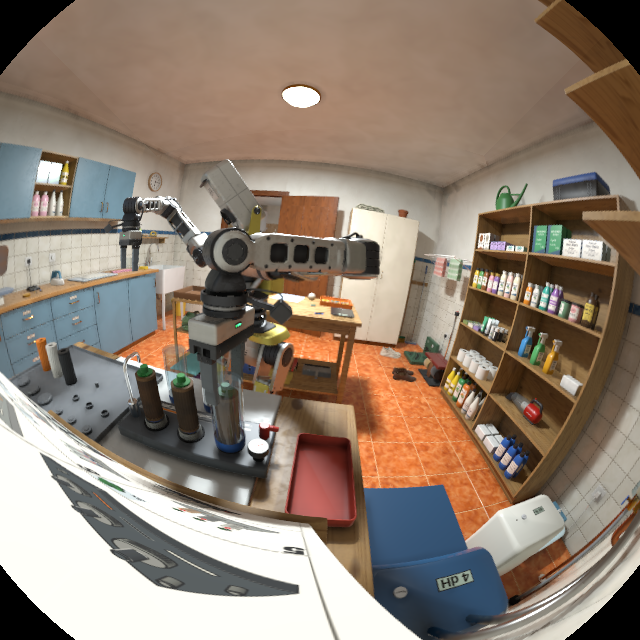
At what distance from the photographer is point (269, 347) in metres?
0.94

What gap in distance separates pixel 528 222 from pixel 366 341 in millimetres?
2658

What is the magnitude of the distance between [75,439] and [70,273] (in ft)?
9.45

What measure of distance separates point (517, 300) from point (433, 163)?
83.19 inches

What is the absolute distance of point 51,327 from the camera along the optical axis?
3.562 ft

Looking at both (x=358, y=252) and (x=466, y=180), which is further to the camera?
(x=466, y=180)

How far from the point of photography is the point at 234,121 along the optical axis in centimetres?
191.9

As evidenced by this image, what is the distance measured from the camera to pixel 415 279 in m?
3.61

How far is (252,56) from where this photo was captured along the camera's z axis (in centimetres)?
90.9

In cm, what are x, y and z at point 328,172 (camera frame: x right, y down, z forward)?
(12.9, -224.2, 322.3)

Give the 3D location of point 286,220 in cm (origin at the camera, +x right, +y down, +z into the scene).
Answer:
(-49.3, -146.4, 334.6)

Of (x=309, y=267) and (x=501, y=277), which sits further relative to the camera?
(x=501, y=277)

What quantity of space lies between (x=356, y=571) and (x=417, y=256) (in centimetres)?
386.8

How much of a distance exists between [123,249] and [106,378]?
44.7 cm

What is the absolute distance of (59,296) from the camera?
1.15 m

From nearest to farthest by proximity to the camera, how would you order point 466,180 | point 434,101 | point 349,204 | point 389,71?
point 389,71 < point 434,101 < point 466,180 < point 349,204

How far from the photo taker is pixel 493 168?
1839 millimetres

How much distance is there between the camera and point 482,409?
5.022 feet

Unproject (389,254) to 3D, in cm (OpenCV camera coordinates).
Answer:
(94.5, -89.1, 313.0)

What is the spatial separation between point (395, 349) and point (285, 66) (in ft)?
11.86

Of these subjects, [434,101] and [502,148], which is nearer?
[434,101]

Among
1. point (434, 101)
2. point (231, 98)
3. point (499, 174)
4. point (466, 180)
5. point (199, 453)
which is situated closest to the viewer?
point (199, 453)

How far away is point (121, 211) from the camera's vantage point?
192.2 centimetres
